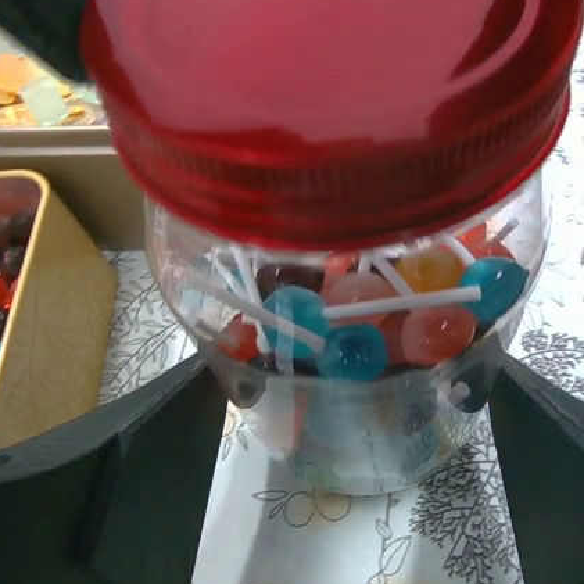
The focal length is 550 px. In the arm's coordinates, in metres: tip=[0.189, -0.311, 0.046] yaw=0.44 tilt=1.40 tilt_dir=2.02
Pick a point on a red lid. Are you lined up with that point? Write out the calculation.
Red lid: pixel (333, 83)
Where the gripper would land, going straight down: (357, 362)
Offset right in the image ≈ 0.000 m
Offset up in the image ≈ -0.012 m, ignoring height (the point only appears above the landing spot because of the viewpoint)
Image right, in the arm's axes = (cos(yaw), sin(yaw)) = (cos(0.44), sin(0.44)) = (0.905, 0.426)
Image up, in the arm's axes = (-sin(yaw), cos(yaw)) = (-0.426, 0.905)
Move = offset right × image right + offset up × image up = 0.000 × (0.905, 0.426) + (-0.012) × (-0.426, 0.905) = (0.005, -0.011) m
Target = tip + move = (0.189, -0.311) + (0.005, -0.011) = (0.194, -0.322) m
Distance to move = √(0.005² + (-0.011)²) = 0.012 m
Lined up (within 0.02 m)? 0.012 < 0.02, so yes
